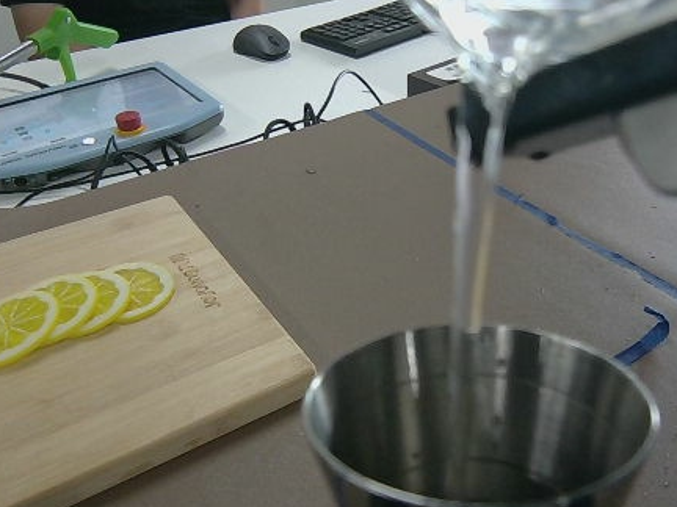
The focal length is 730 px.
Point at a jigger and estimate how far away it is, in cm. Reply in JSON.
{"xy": [480, 456], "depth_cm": 18.9}
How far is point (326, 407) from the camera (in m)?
0.17
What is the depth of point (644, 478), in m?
0.36
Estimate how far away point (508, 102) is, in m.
0.16
